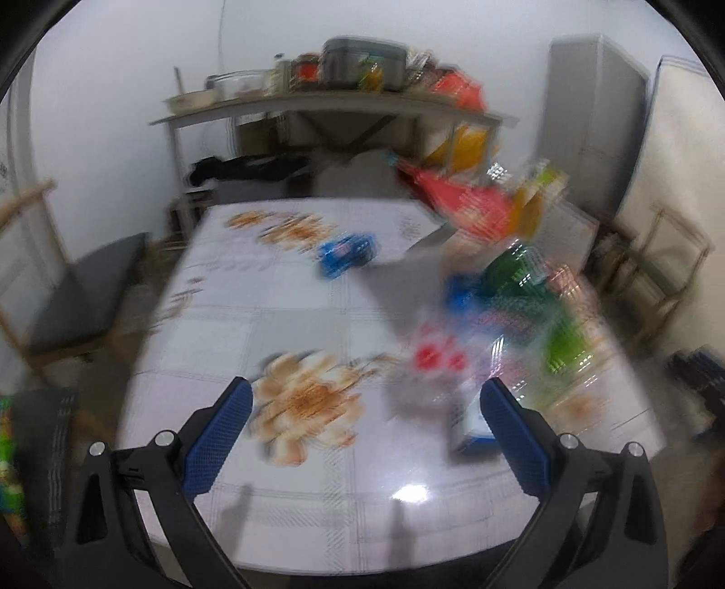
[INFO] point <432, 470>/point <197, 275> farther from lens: point <197, 275>
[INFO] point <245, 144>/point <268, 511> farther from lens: point <245, 144>
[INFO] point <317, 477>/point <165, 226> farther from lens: point <165, 226>
